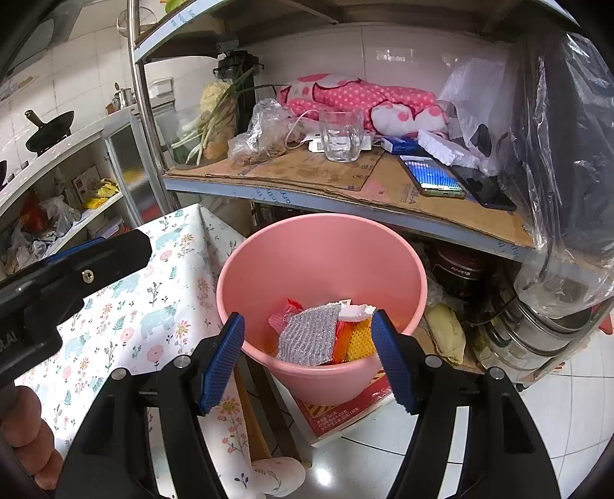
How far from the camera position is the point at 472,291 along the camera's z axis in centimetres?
49.5

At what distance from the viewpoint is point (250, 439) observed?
171mm

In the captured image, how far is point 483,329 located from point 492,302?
7.4cm

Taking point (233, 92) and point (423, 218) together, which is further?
point (233, 92)

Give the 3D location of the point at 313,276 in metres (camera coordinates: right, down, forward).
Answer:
(0.009, 0.036, 0.367)

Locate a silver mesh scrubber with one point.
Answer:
(307, 334)

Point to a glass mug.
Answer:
(342, 134)

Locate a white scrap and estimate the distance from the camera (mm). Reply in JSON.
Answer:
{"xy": [359, 311], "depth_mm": 326}

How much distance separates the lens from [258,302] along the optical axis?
1.037ft

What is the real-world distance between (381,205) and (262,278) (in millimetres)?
188

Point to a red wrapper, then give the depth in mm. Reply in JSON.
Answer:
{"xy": [286, 311], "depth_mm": 379}

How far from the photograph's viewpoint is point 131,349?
7.52 inches

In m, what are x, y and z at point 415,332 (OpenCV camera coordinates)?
(0.281, 0.207, 0.550)

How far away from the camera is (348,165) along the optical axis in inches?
15.13

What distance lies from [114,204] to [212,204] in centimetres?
75.5

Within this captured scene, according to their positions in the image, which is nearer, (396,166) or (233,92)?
(396,166)

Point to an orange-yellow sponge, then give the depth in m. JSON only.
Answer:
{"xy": [357, 342], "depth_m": 0.345}

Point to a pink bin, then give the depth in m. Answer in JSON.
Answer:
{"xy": [326, 261], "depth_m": 0.350}

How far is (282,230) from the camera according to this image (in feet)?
1.039

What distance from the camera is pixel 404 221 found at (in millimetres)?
302

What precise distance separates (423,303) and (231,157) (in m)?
0.403

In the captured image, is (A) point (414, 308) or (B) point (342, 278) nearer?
(A) point (414, 308)

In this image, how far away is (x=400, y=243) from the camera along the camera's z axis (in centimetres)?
26.5
